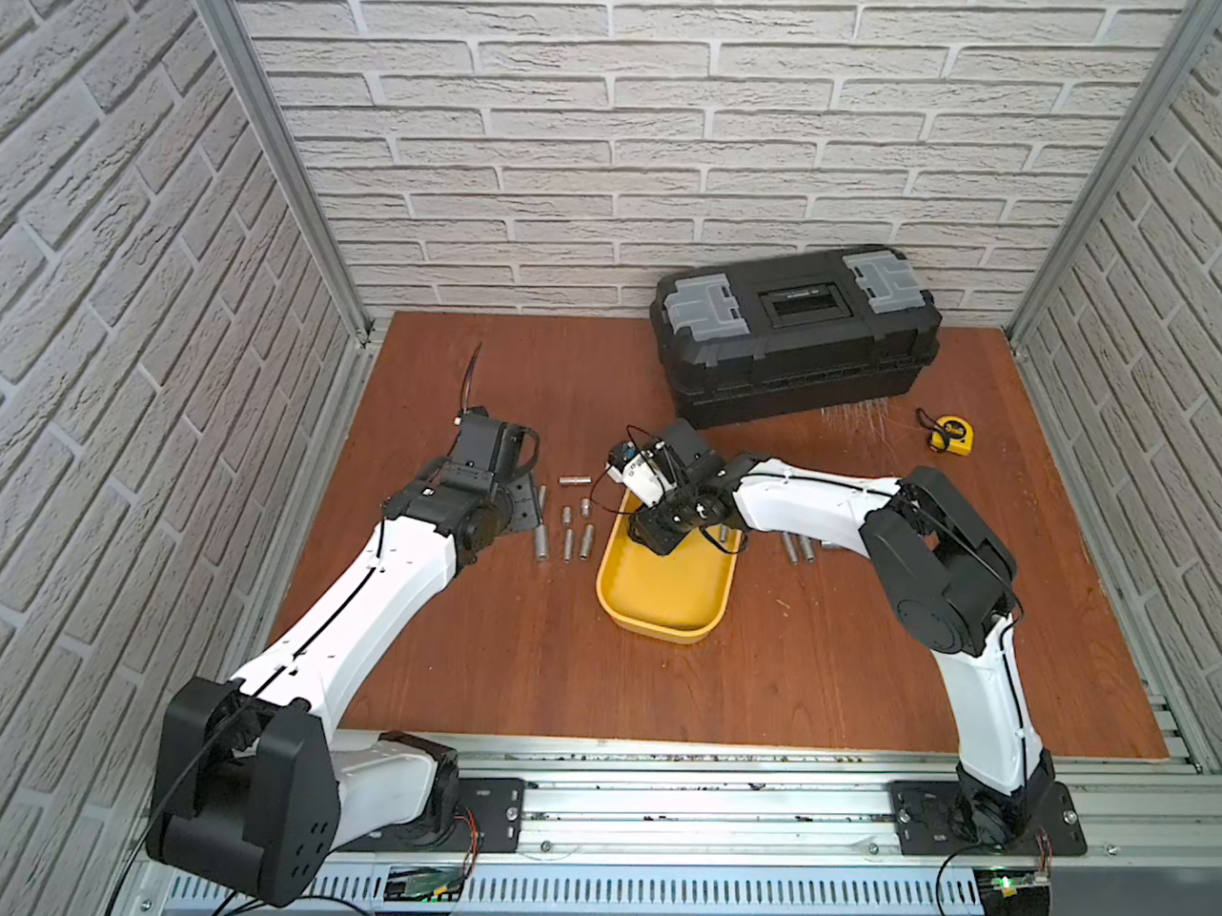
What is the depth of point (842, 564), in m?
0.954
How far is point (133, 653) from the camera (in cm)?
73.3
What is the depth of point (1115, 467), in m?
1.016
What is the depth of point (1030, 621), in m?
0.907
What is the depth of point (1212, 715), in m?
0.840
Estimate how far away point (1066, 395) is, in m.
1.140
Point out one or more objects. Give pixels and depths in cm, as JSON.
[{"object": "aluminium rail frame", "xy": [692, 849], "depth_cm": 74.6}, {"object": "yellow tape measure", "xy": [952, 435], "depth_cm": 106.1}, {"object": "black plastic toolbox", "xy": [772, 337], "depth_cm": 98.5}]
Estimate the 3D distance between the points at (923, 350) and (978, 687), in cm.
57.6
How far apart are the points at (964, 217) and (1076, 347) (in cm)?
27.9
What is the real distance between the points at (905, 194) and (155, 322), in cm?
101.3
